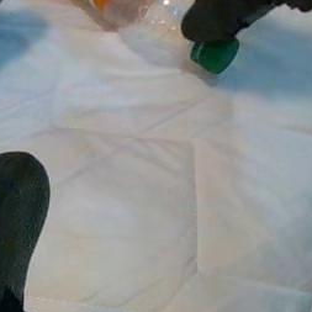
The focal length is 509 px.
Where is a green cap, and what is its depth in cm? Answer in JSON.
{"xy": [216, 56], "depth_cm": 32.0}
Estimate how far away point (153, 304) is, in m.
0.262
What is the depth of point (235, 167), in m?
0.307
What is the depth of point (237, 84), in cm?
33.5
